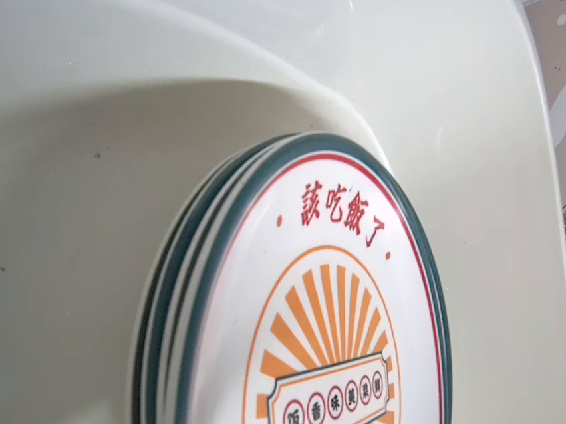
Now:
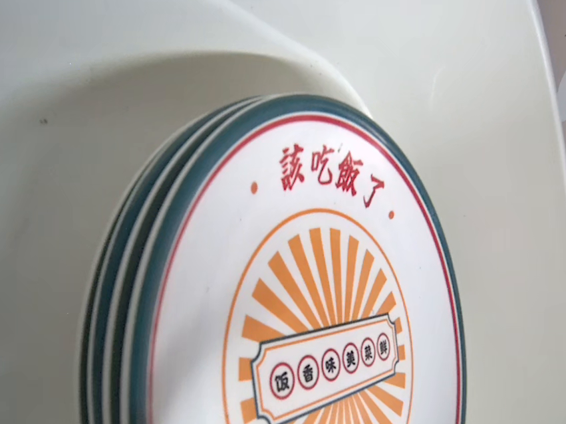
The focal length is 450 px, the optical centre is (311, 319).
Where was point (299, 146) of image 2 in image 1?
[319, 183]
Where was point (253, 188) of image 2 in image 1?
[278, 222]
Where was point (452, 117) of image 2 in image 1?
[457, 152]
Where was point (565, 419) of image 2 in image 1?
out of view
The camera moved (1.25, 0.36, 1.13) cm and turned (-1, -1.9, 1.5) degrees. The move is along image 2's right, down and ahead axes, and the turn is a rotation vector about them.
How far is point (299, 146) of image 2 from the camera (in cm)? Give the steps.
Same point in image 1: (319, 183)
Lens distortion: small, but non-square pixels can throw off triangulation
Estimated depth ≈ 15.3 cm
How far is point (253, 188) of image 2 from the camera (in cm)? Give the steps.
Same point in image 1: (278, 222)
Lens distortion: small, but non-square pixels can throw off triangulation
Estimated depth ≈ 14.0 cm
